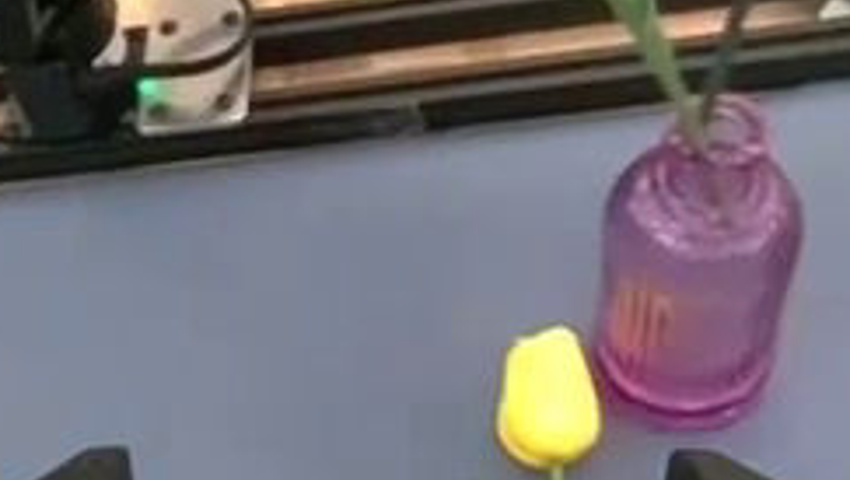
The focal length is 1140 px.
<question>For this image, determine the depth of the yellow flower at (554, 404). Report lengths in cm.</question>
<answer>38.9 centimeters</answer>
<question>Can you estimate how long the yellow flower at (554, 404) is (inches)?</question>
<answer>1.9 inches</answer>
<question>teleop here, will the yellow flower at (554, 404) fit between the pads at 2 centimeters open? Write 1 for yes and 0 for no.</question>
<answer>0</answer>
